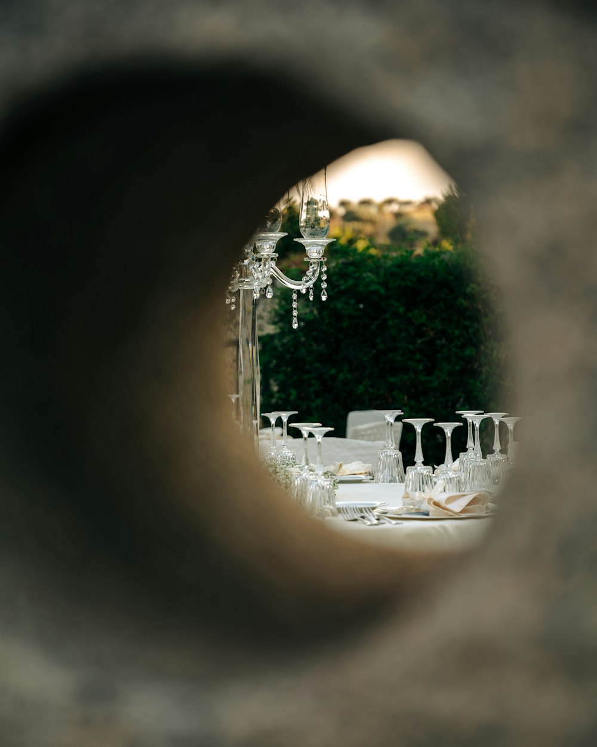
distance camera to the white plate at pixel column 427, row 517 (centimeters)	293.0
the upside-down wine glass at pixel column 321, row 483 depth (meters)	3.033
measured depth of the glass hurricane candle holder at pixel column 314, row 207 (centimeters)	331.2
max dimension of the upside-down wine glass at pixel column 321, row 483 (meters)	0.197
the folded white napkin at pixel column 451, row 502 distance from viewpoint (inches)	116.3
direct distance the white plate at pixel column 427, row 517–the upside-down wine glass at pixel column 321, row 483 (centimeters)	25.4
